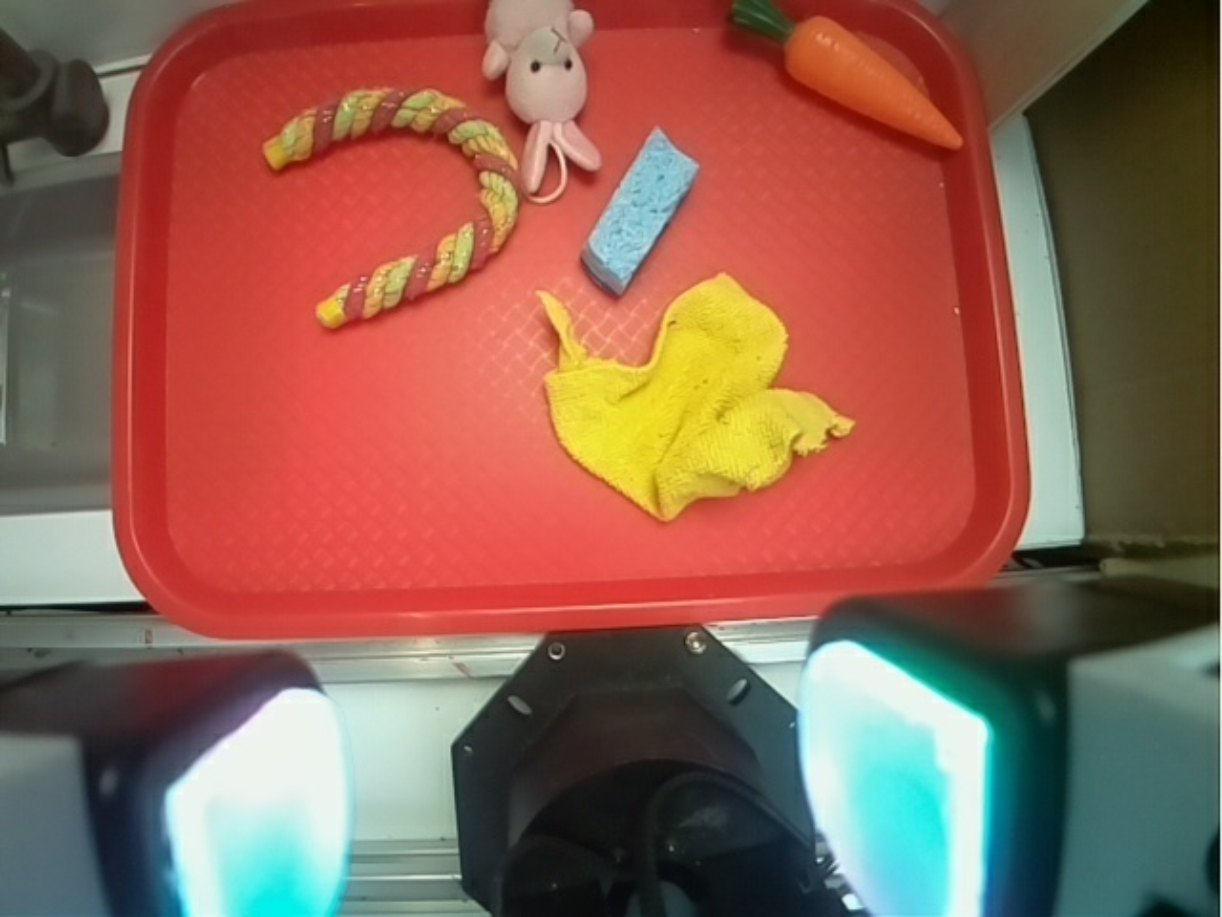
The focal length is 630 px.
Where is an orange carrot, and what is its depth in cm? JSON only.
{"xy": [871, 81], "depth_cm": 27.6}
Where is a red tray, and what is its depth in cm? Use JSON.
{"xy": [382, 554], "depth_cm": 28.1}
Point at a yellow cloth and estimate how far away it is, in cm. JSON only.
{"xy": [699, 394], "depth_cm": 27.6}
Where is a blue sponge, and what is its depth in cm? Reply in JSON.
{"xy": [640, 205], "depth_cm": 27.1}
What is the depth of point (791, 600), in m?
0.276
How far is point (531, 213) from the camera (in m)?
0.291
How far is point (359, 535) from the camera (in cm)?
28.1
